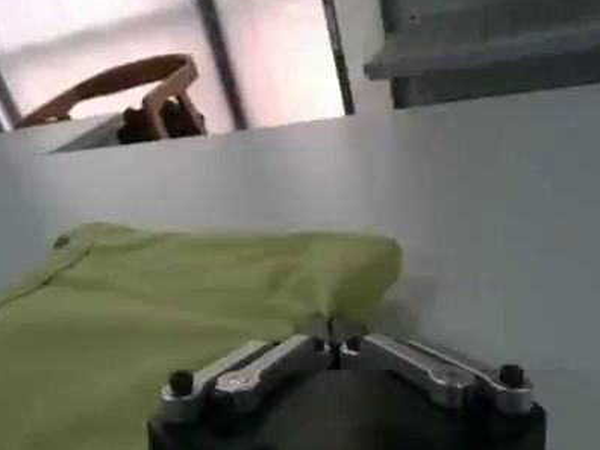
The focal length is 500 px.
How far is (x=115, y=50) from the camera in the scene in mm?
2010

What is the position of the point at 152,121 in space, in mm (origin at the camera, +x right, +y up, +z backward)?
(-433, 302, -1486)

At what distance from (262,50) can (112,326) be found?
5.313 ft

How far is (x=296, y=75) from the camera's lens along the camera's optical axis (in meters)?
1.757

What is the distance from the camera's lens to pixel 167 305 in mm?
298

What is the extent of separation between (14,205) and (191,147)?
214mm

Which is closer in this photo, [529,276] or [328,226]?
[529,276]

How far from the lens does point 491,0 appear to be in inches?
48.36

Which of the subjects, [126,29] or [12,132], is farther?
[126,29]

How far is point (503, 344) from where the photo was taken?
21.6cm

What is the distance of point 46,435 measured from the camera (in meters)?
0.225

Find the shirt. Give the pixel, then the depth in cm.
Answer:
(129, 331), 27.7 cm

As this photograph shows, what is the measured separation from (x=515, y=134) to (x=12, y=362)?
38.7cm

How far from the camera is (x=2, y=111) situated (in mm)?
2397

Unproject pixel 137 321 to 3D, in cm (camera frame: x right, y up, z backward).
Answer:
(-9.0, -5.4, -28.2)

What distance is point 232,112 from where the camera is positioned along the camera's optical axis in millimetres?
1926

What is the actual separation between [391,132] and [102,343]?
322 mm

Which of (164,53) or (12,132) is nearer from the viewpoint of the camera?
(12,132)
